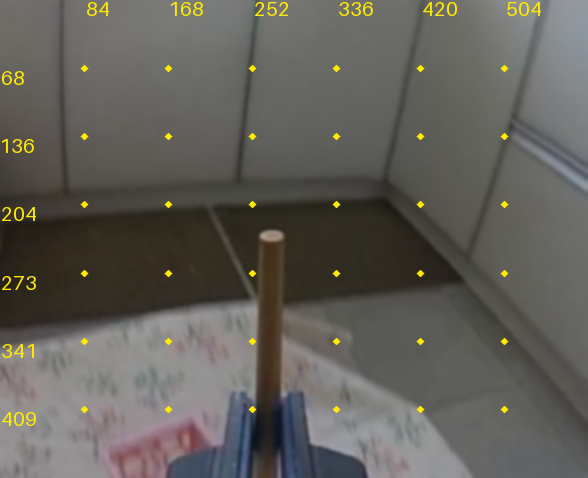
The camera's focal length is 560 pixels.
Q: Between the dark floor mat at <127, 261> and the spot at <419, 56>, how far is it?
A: 82.3 centimetres
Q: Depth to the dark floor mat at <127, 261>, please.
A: 112.8 centimetres
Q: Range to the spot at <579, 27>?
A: 81.4 centimetres
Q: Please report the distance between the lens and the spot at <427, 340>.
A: 105.5 centimetres
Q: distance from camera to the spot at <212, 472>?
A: 9.3 centimetres
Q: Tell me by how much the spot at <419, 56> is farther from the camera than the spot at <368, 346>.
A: 24.8 centimetres
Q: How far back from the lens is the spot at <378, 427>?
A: 51.5 centimetres
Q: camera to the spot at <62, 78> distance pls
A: 103.6 centimetres
